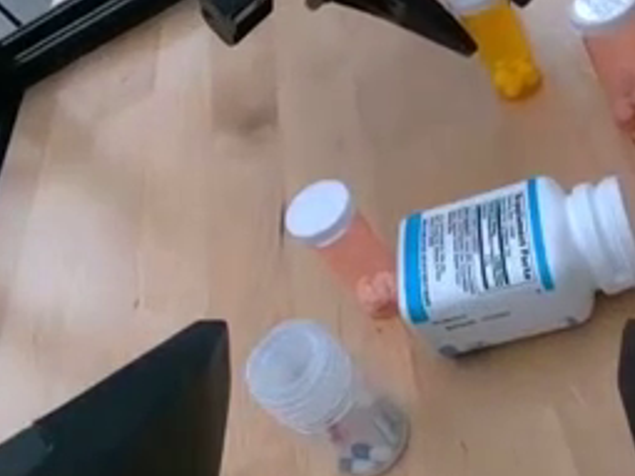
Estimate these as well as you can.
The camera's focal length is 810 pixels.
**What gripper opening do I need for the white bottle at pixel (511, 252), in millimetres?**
Close to 53 mm.

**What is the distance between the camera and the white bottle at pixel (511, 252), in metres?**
That's 0.274 m.

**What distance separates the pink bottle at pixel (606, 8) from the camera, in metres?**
0.294 m from the camera.

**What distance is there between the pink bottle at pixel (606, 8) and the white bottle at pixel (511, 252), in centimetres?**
9.8 cm

